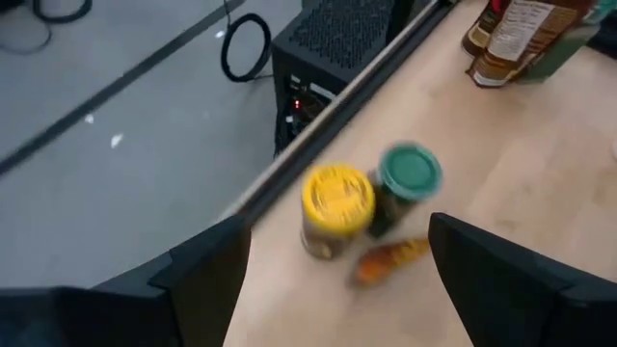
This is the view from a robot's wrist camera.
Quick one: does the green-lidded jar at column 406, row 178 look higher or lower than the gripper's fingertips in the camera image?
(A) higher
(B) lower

A

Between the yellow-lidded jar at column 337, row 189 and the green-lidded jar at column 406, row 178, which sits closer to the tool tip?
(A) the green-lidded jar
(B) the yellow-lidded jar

B

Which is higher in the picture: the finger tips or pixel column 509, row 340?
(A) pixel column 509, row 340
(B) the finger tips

B

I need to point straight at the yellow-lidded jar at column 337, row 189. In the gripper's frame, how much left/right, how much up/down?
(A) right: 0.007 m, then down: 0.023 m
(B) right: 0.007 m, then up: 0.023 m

A

